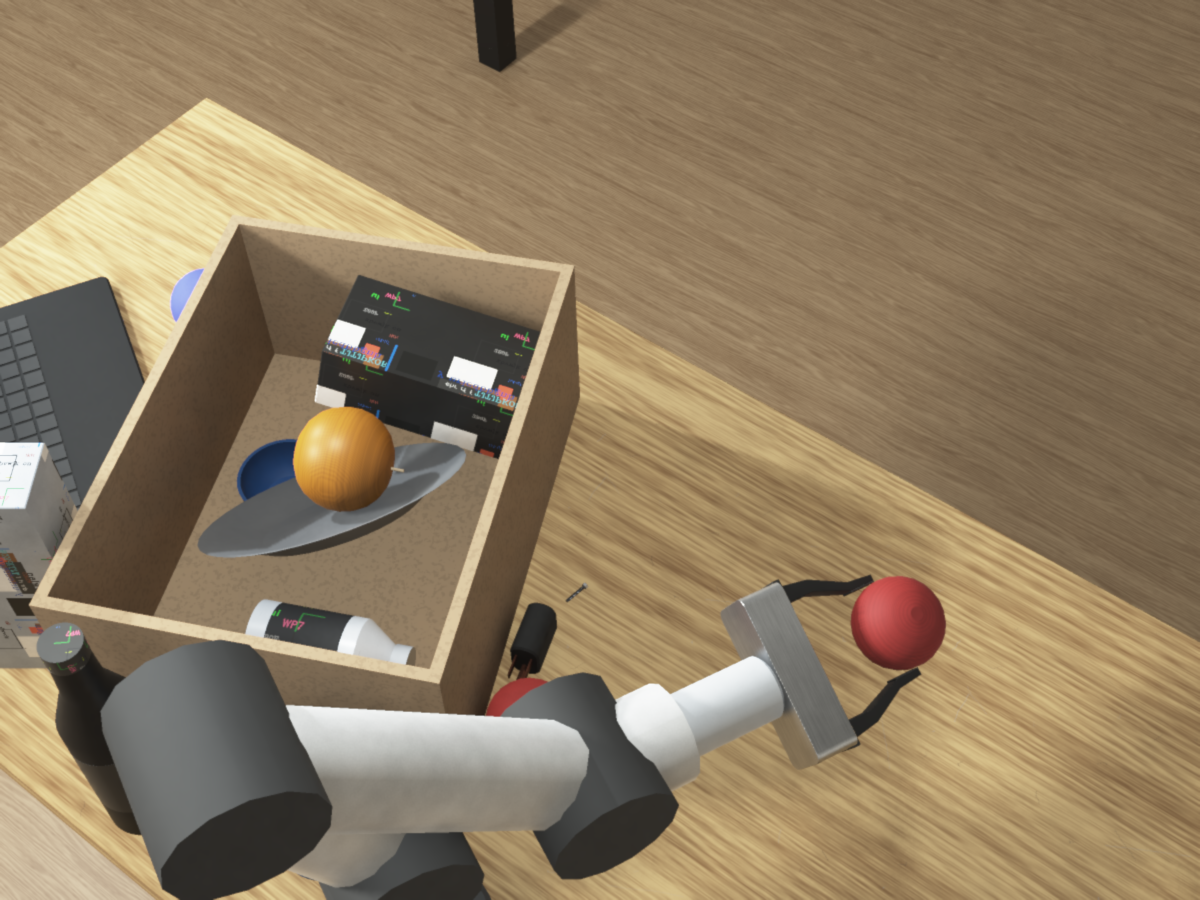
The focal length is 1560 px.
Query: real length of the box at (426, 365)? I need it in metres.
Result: approximately 0.16 m
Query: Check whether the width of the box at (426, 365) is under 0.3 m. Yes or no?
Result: yes
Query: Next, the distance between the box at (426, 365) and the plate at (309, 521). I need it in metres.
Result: approximately 0.16 m
